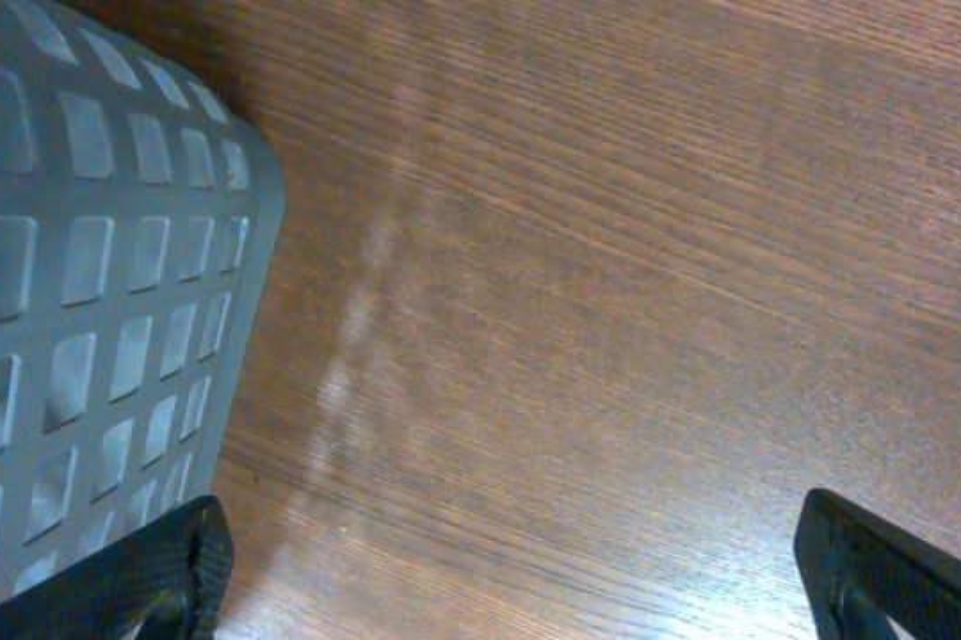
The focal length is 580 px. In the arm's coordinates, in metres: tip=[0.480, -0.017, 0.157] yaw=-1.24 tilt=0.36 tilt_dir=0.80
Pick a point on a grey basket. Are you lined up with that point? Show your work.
Grey basket: pixel (114, 184)
Going straight down, the gripper lands at: (576, 347)
Gap right in the image ≈ -0.116 m
Gap up in the image ≈ 0.061 m
Image right, in the arm's axes = (cos(yaw), sin(yaw)) = (cos(-1.24), sin(-1.24)) = (0.325, -0.946)
Image up, in the arm's axes = (-sin(yaw), cos(yaw)) = (0.946, 0.325)
Move = gap right × image right + gap up × image up = -0.116 × (0.325, -0.946) + 0.061 × (0.946, 0.325) = (0.020, 0.130) m
Target = tip + move = (0.480, -0.017) + (0.020, 0.130) = (0.500, 0.113) m
Distance to move = √(0.020² + 0.130²) = 0.132 m
Lined up (within 0.02 m)? 0.132 ≥ 0.02, so no
